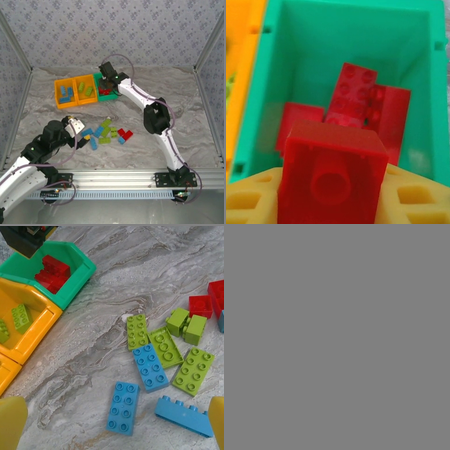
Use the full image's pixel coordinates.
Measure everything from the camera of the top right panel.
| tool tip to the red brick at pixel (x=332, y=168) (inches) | 1.3 |
